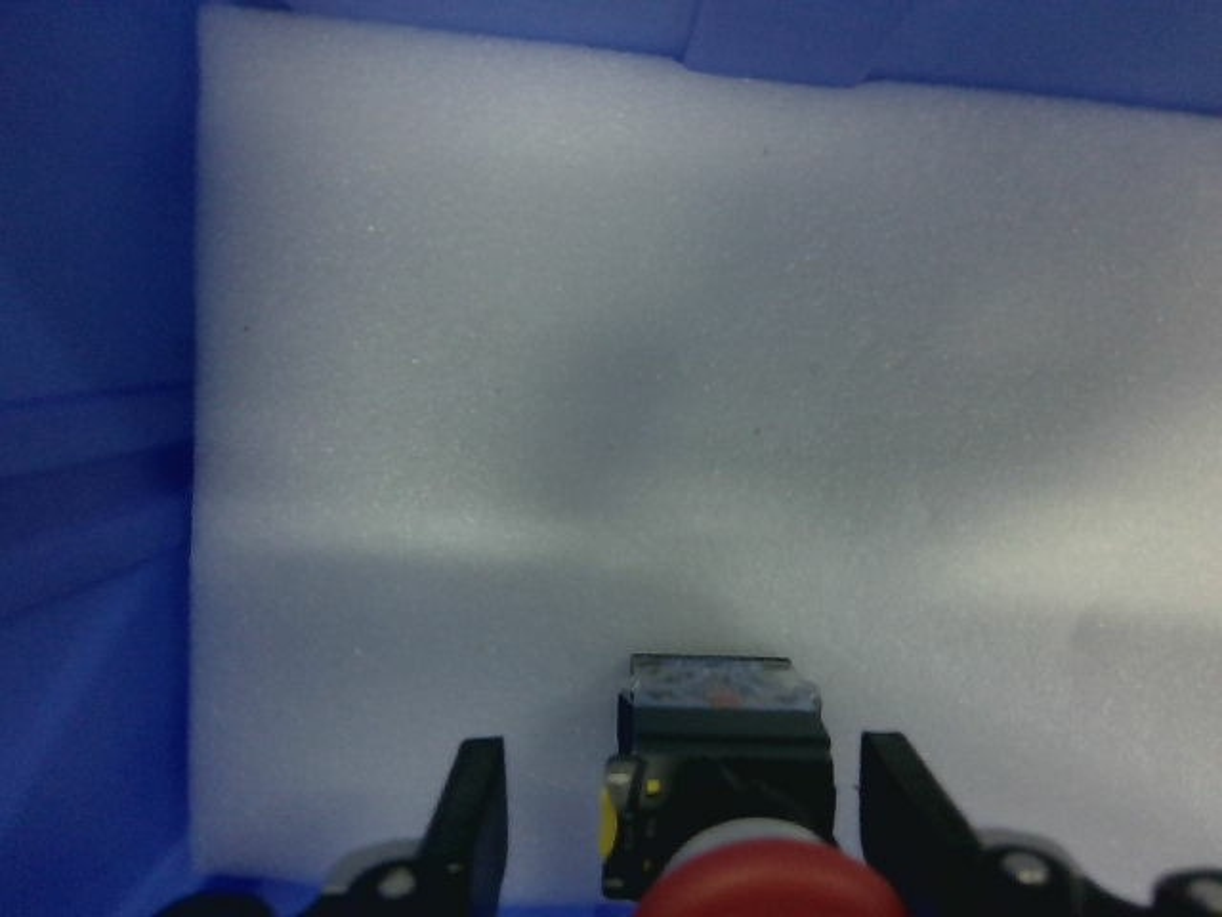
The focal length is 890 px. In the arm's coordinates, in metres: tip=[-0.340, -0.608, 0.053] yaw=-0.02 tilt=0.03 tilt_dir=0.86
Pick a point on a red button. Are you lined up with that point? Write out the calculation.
Red button: pixel (753, 877)
Spot straight below the gripper: (680, 778)
Gap right in the picture ≈ 0.006 m
Gap up in the picture ≈ 0.006 m, ignoring height (the point only appears below the landing spot because of the viewpoint)
Picture right, in the arm's axes = (cos(yaw), sin(yaw)) = (cos(-0.02), sin(-0.02)) = (1.000, -0.020)
Picture up, in the arm's axes = (-sin(yaw), cos(yaw)) = (0.020, 1.000)
Move = gap right × picture right + gap up × picture up = 0.006 × (1.000, -0.020) + 0.006 × (0.020, 1.000) = (0.006, 0.006) m
Target = tip + move = (-0.340, -0.608) + (0.006, 0.006) = (-0.334, -0.602) m
Distance to move = √(0.006² + 0.006²) = 0.008 m
Lined up (within 0.02 m)? 0.008 < 0.02, so yes
